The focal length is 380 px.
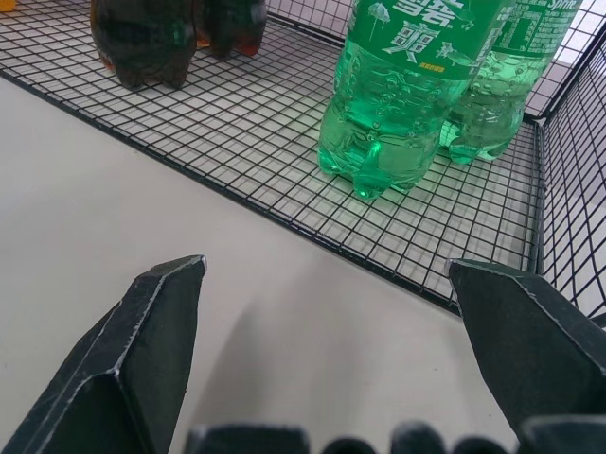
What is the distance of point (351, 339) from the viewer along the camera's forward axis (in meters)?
0.140

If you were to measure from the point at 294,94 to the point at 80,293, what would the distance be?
0.742 feet

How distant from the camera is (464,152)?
0.252m

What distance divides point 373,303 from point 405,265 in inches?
1.22

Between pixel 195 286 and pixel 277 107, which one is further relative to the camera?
pixel 277 107

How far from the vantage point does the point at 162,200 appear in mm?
173

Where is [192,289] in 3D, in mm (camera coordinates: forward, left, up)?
(88, 25, -15)

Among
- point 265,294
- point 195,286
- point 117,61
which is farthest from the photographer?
point 117,61

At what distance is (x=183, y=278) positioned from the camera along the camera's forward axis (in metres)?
0.083

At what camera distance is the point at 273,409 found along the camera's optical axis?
11.5 cm

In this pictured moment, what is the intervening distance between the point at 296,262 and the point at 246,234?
0.087 ft

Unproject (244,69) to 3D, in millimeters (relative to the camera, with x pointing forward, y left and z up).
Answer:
(313, 45, 133)

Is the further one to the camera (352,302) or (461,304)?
(352,302)

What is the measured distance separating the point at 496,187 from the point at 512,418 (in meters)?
0.207

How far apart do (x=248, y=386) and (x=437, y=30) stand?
0.487 feet

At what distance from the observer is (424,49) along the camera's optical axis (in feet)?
0.494

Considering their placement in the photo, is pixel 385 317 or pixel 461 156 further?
pixel 461 156

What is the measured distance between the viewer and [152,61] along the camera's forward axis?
8.82 inches

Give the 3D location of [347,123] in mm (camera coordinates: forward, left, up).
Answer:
(186, -25, 52)

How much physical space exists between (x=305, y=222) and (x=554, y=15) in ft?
0.570

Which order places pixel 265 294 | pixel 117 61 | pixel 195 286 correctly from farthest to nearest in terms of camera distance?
pixel 117 61
pixel 265 294
pixel 195 286

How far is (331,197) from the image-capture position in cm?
20.3

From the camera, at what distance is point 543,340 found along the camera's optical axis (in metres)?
0.068
